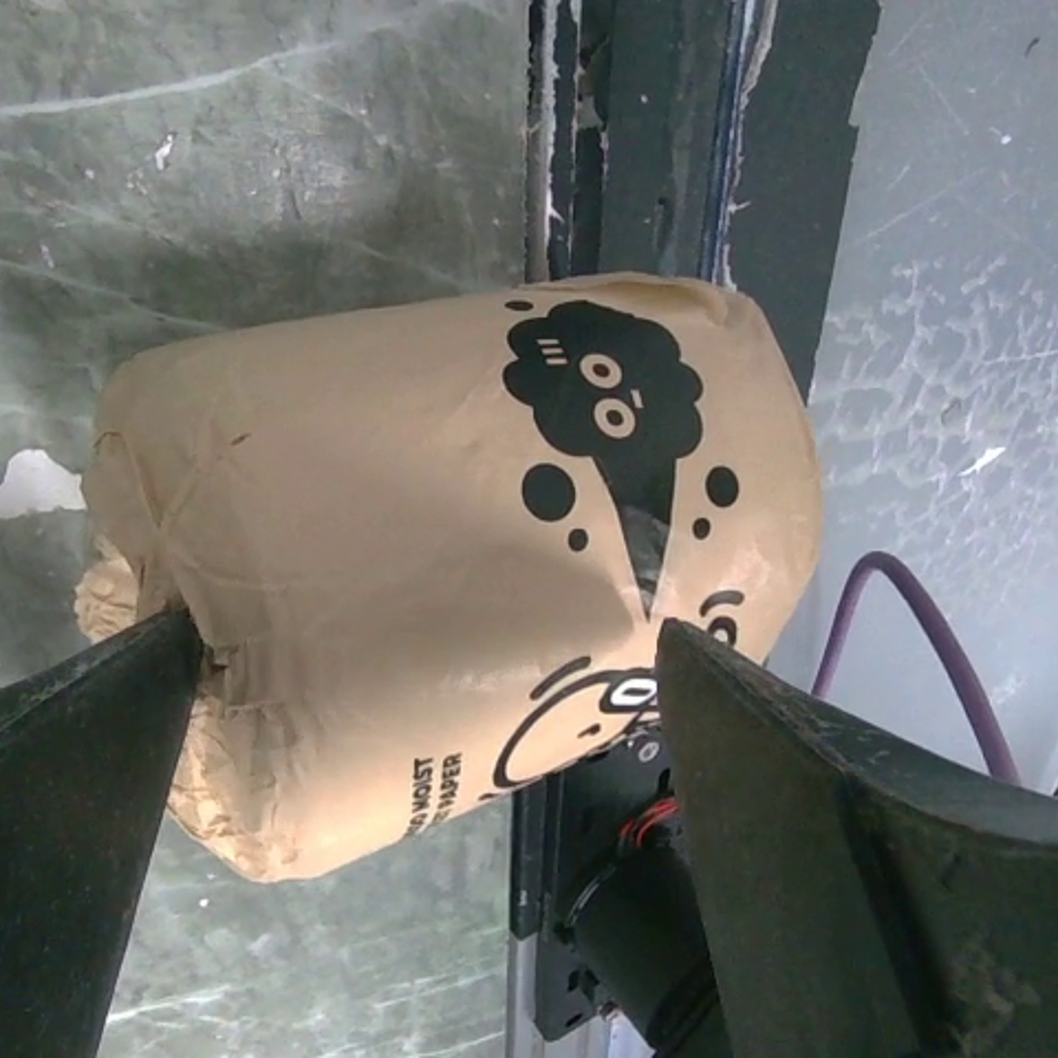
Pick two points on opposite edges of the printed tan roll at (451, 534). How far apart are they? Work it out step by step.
True size ≈ 9.2 cm
Edge pixels: (358, 313), (551, 770)
Apparent size = √((551 - 358)² + (770 - 313)²) = 496 px
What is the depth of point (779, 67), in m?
0.238
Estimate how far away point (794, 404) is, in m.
0.170
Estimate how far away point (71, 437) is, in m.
0.190
